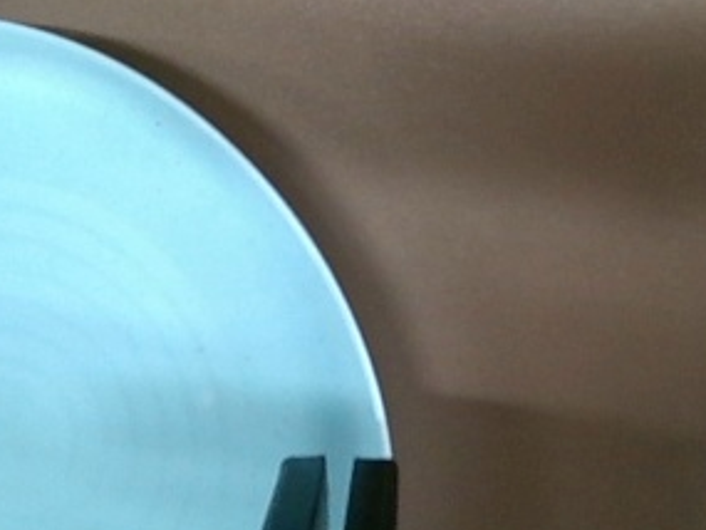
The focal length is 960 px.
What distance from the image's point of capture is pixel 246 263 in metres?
0.190

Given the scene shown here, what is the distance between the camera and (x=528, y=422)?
19.0 centimetres

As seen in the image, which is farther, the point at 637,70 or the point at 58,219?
the point at 58,219

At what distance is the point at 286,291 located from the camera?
7.45 inches

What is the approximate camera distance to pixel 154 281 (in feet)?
0.652

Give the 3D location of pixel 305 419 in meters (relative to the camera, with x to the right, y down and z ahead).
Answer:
(-0.009, 0.030, 0.196)

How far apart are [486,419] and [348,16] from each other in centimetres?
8.3

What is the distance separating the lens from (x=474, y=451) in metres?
0.194

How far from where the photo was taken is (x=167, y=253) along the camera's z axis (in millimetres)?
196

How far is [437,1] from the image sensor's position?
17.4 centimetres

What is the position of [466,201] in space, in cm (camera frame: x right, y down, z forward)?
(2.2, -1.2, 18.2)

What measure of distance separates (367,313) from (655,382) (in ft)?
0.186

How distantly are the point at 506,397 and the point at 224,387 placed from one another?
0.057 meters

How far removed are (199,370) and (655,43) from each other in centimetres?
11.1

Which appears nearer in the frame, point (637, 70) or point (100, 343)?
point (637, 70)

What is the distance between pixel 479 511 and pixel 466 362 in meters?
0.031

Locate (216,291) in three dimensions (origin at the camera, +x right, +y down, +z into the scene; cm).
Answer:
(-2.7, 0.5, 19.5)

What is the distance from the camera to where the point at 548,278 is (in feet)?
0.595

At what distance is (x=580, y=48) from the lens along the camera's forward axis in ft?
0.554

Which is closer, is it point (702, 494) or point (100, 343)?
point (702, 494)

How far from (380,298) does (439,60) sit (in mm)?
48
